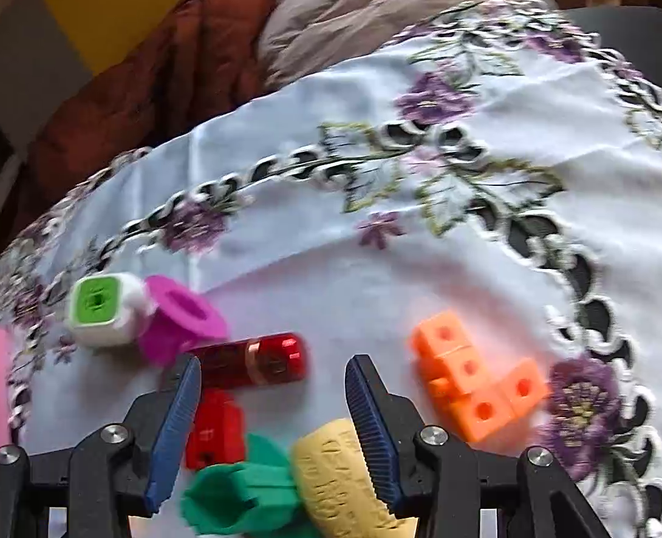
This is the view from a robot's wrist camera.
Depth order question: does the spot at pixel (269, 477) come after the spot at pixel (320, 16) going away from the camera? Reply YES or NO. NO
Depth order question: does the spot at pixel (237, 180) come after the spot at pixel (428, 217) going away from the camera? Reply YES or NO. YES
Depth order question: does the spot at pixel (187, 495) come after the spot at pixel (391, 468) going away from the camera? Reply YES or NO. YES
